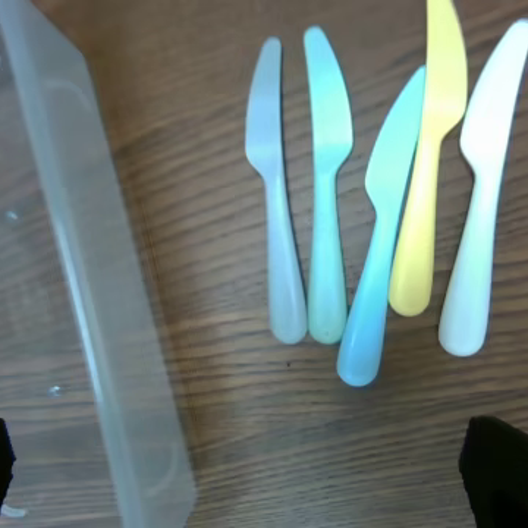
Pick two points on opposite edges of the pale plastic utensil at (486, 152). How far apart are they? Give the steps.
Physical size ≈ 17.1 cm
Opposite edges: (454, 353), (506, 30)
Size in the image = √((506 − 454)² + (353 − 30)²) = 327 px
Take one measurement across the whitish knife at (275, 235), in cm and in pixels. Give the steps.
Physical size ≈ 16.6 cm
Opposite edges: (259, 57), (286, 342)
Size in the image = √((286 − 259)² + (342 − 57)²) = 286 px
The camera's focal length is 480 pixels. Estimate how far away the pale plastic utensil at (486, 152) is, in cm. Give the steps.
Distance = focal length × physical size ÷ size in the image = 480 × 17.1 ÷ 327 = 25.1 cm
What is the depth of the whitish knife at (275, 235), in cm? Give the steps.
Distance = focal length × physical size ÷ size in the image = 480 × 16.6 ÷ 286 = 27.9 cm
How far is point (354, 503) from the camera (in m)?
0.26
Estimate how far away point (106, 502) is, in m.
0.30
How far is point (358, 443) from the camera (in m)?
0.26
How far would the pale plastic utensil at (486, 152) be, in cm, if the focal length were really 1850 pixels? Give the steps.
Distance = focal length × physical size ÷ size in the image = 1850 × 17.1 ÷ 327 = 96.7 cm
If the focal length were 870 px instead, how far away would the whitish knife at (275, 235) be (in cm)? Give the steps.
Distance = focal length × physical size ÷ size in the image = 870 × 16.6 ÷ 286 = 50.5 cm
